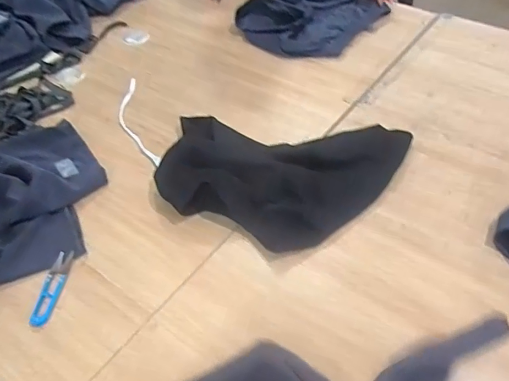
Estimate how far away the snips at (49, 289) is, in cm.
62.7
